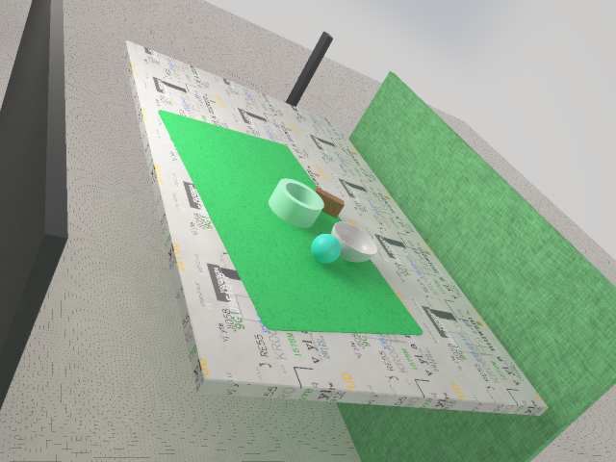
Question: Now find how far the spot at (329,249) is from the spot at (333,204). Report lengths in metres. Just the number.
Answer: 0.24

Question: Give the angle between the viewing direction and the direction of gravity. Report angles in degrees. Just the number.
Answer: 64

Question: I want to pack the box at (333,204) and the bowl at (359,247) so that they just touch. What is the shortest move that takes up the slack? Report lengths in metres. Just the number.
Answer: 0.10

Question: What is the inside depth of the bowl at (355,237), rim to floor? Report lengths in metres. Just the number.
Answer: 0.04

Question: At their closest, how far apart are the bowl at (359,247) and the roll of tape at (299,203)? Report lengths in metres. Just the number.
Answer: 0.04

